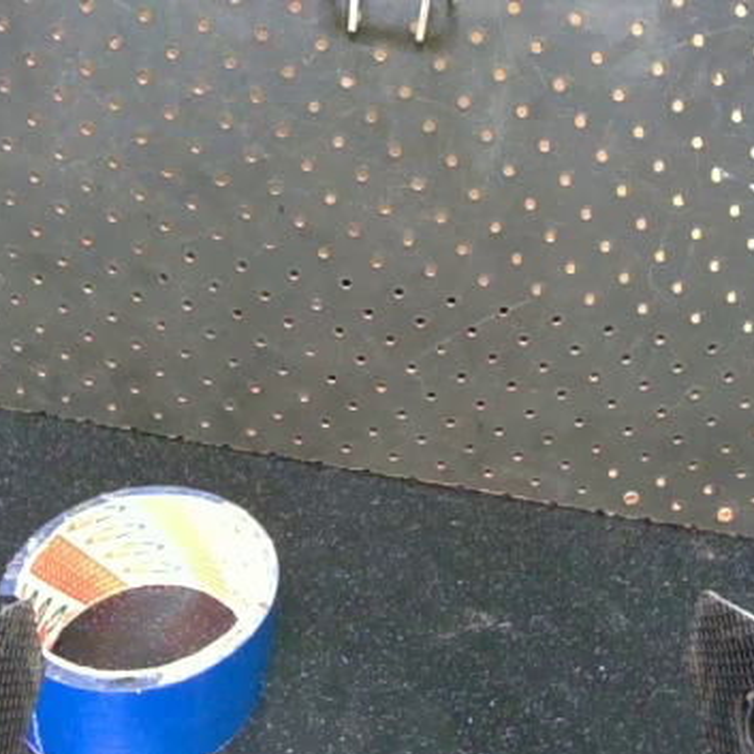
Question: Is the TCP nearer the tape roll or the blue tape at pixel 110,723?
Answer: the blue tape

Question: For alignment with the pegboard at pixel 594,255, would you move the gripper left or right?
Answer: right

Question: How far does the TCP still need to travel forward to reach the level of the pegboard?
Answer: 9.3 inches

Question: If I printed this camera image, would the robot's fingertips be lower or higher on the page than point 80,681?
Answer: higher

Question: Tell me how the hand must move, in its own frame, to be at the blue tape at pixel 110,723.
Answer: left 3.0 inches, down 4.2 inches, forward 2.2 inches

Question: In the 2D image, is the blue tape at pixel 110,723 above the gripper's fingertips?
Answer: no

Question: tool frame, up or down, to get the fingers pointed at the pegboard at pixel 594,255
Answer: down

